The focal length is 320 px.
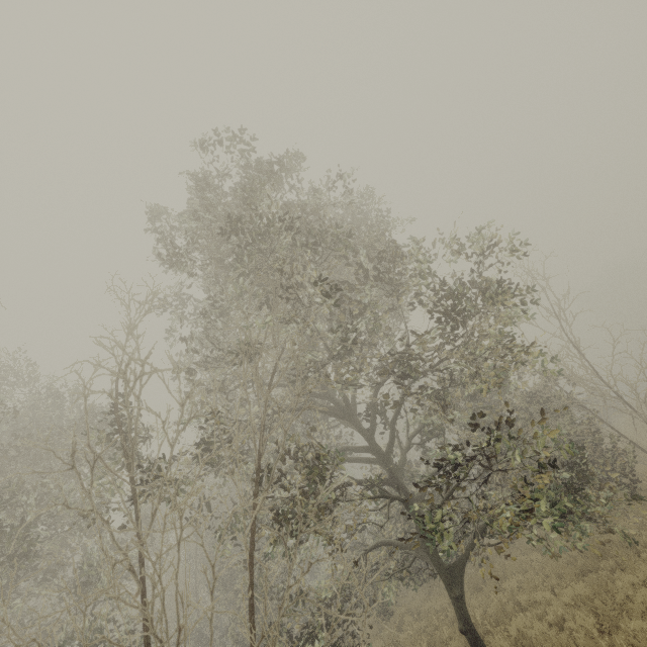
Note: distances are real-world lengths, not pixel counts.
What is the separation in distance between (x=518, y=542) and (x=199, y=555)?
15.5 meters

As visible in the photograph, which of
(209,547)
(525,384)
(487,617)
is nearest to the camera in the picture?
(525,384)

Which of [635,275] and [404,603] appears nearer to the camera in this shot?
[404,603]

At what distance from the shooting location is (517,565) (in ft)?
37.5

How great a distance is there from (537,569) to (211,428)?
38.7 feet

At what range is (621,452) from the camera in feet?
38.1

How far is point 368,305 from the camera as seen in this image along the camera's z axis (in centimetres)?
852

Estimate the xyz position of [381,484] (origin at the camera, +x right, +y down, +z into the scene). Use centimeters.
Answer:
(155, 430, 862)

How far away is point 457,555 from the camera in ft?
42.2

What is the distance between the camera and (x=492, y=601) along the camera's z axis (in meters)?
10.5

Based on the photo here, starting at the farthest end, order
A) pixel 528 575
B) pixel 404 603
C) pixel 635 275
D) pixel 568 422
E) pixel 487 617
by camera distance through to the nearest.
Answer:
pixel 635 275 > pixel 404 603 > pixel 568 422 > pixel 528 575 > pixel 487 617

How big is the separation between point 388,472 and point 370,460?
0.64m

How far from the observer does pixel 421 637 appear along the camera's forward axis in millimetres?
10008

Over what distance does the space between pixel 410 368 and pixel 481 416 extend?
2.32 m

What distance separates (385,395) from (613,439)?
940cm

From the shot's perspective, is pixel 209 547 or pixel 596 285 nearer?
pixel 209 547

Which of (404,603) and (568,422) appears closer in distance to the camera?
(568,422)

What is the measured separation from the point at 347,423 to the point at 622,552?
318 inches

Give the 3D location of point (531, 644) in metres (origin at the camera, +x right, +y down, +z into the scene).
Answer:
(4.98, 7.69, 7.75)

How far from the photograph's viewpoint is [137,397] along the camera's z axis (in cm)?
589

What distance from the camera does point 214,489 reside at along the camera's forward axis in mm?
18234
